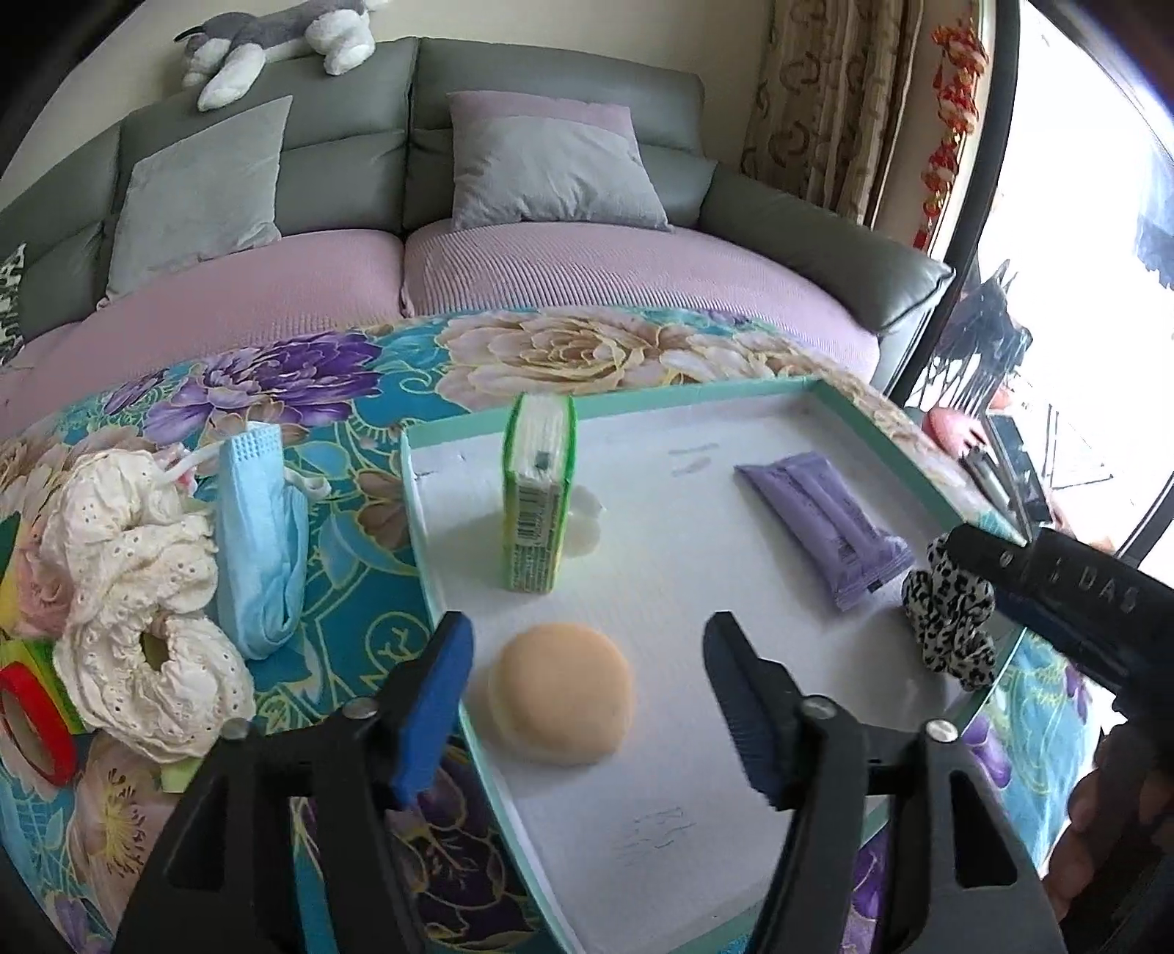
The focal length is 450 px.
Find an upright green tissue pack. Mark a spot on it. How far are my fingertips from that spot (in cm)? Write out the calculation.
Where the fingertips would meet: pixel (584, 623), depth ≈ 13.1 cm
Upright green tissue pack: pixel (537, 494), depth ≈ 14.0 cm
Ahead = object depth - fingertip depth = 14.0 - 13.1 = 0.9 cm
Right of the fingertips ≈ -1.5 cm
Down from the fingertips ≈ -3.8 cm
Total distance = √(ahead² + right² + down²) = √(0.9² + (-1.5)² + (-3.8)²) = 4.2 cm
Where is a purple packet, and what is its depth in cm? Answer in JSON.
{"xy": [825, 525], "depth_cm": 20.6}
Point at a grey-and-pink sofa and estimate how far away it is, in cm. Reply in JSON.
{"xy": [513, 257], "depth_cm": 51.8}
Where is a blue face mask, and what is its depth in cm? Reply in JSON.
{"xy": [257, 543], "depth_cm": 13.7}
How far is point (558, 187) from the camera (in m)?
0.64
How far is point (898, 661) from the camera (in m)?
0.17
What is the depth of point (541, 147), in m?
0.62
